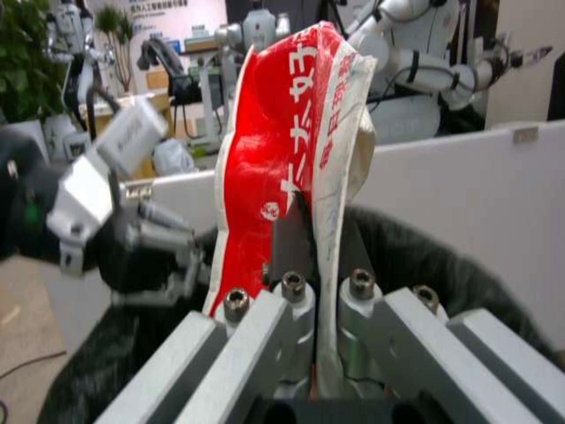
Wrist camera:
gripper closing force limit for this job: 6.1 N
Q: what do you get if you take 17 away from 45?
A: 45 minus 17 is 28.
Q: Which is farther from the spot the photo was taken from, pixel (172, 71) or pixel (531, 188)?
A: pixel (172, 71)
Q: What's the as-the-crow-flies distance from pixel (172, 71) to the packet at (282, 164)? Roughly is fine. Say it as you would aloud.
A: two hundred eighty-five centimetres
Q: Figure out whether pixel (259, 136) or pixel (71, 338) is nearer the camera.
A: pixel (259, 136)
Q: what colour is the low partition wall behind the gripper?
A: white
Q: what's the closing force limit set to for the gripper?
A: 6.1 N
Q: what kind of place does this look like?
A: it looks like an indoor robotics lab or workshop with robot arms around.
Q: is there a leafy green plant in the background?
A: yes, there's one over on the left side.
